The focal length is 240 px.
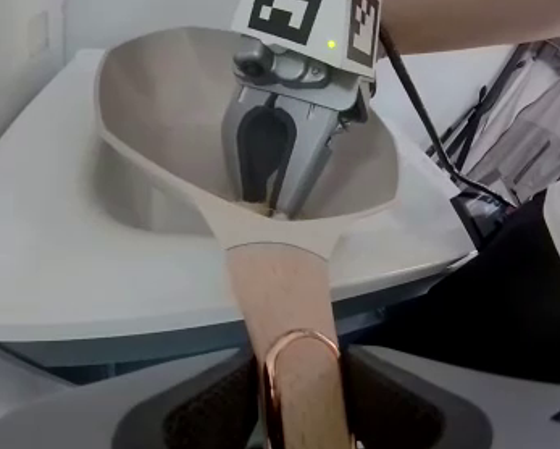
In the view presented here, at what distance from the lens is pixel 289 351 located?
3.50 inches

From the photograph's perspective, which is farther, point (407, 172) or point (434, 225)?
point (407, 172)

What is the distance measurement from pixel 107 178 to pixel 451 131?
2.767 feet

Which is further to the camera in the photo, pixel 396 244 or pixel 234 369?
pixel 396 244

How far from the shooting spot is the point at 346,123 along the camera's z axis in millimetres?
164

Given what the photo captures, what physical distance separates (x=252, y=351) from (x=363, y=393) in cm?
4.5

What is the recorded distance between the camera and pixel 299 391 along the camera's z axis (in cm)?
8.0

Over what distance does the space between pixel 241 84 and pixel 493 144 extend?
979 mm

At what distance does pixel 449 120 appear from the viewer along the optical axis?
60.2 centimetres

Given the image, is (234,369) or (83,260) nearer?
(234,369)

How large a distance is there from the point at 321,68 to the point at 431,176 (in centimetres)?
41.8

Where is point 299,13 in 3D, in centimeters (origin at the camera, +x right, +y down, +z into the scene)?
(0.9, -12.2, 11.4)

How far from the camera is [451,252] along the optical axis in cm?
27.3

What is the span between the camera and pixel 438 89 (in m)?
0.53

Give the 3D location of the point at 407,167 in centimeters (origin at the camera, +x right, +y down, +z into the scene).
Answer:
(24.3, -11.1, 42.3)

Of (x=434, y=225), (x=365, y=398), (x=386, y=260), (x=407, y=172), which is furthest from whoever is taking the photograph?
(x=407, y=172)

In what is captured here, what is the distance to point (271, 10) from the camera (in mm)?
123

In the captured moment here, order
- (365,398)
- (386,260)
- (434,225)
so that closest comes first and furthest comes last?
1. (365,398)
2. (386,260)
3. (434,225)

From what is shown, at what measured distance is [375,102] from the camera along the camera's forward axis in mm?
536

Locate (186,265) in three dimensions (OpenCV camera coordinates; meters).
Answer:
(-0.056, 0.024, 0.139)

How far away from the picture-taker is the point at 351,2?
99mm

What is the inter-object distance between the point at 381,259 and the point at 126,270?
0.20 metres

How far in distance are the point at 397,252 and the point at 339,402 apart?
18.5 cm
